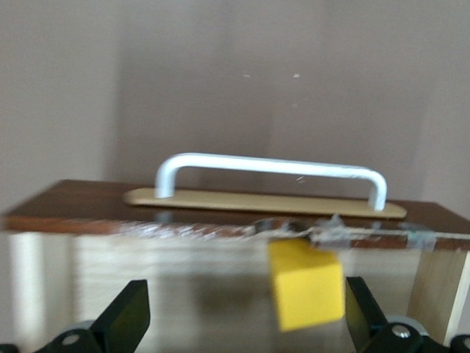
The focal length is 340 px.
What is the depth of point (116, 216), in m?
0.196
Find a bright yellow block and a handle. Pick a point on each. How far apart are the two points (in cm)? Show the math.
Bright yellow block: at (307, 274), depth ≈ 20.1 cm
Handle: at (167, 172), depth ≈ 22.0 cm
Difference in the image plane ≈ 10.9 cm
Depth difference = 22.0 - 20.1 = 1.9 cm
Distance = √(difference in the image plane² + depth difference²) = √(10.9² + 1.9²) = 11.1 cm
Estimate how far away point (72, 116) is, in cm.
34.0
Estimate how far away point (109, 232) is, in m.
0.188
